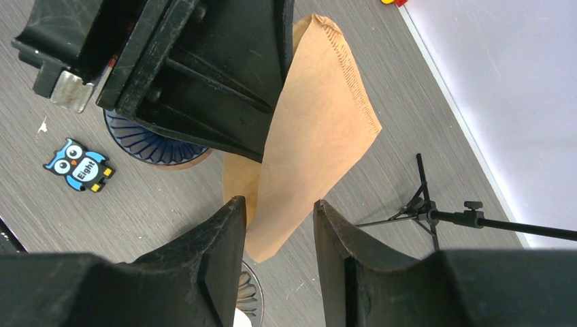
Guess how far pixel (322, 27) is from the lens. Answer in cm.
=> ~10.8 cm
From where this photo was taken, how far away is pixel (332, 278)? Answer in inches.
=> ~3.4 in
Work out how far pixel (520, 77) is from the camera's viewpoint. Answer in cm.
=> ~47.1 cm
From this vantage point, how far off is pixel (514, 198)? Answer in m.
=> ~0.600 m
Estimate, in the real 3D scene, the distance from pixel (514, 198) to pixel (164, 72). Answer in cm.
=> ~72.5 cm
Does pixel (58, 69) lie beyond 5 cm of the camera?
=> yes
